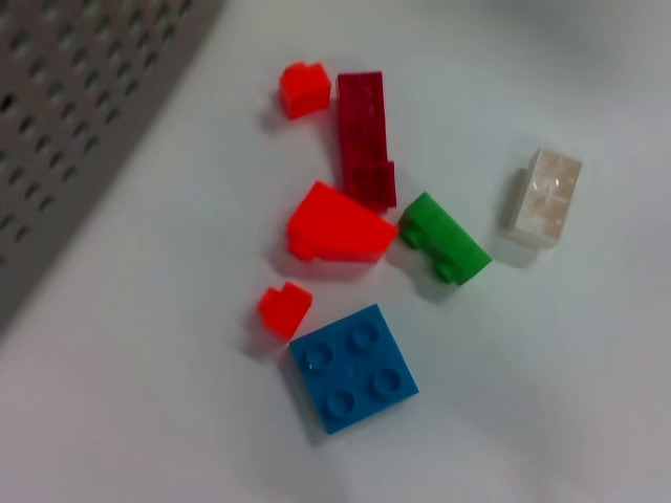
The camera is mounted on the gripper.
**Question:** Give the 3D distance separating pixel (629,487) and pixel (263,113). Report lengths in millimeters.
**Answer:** 172 mm.

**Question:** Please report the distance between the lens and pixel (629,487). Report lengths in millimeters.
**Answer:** 203 mm.

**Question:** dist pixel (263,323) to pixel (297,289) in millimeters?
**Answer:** 19 mm.

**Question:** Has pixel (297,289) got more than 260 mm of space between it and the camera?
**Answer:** No.

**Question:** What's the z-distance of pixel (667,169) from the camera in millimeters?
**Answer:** 231 mm.

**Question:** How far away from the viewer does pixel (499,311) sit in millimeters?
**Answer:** 214 mm.

